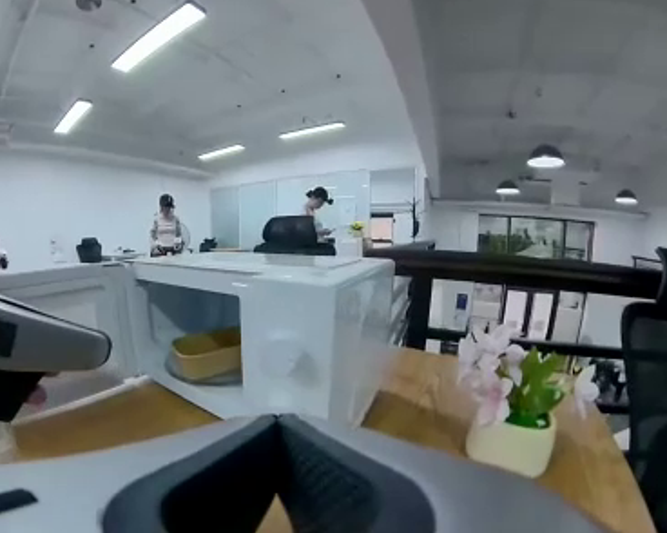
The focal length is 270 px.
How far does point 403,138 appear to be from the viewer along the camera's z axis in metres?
4.817

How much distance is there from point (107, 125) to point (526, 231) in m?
8.959

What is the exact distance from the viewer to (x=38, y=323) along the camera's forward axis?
0.085 meters

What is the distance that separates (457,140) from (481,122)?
2.194 ft

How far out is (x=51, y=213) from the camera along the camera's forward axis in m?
3.135

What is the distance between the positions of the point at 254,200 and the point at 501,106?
496.8cm

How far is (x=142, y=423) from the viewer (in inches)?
12.56

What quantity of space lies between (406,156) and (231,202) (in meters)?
3.968

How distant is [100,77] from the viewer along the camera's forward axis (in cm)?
264.8

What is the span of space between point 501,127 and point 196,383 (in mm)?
5451

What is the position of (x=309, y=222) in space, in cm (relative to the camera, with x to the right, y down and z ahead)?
(-13.8, -26.0, 158.1)

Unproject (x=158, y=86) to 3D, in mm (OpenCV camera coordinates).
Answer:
(-2643, -2967, 3361)

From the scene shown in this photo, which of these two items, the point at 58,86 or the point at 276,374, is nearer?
the point at 276,374

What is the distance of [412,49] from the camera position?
1.410m

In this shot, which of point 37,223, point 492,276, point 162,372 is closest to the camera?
point 162,372

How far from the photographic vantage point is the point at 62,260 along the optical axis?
3.391 metres

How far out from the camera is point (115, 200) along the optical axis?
4.223 m

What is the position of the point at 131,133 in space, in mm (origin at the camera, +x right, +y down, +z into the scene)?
(-3939, -2799, 4280)

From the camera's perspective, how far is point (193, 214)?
19.909ft

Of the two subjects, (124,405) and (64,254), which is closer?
(124,405)

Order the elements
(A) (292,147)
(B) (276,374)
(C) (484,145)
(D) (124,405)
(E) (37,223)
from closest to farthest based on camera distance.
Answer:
(B) (276,374), (D) (124,405), (E) (37,223), (C) (484,145), (A) (292,147)

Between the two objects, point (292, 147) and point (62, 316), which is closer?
point (62, 316)

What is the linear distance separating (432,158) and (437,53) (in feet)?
4.435
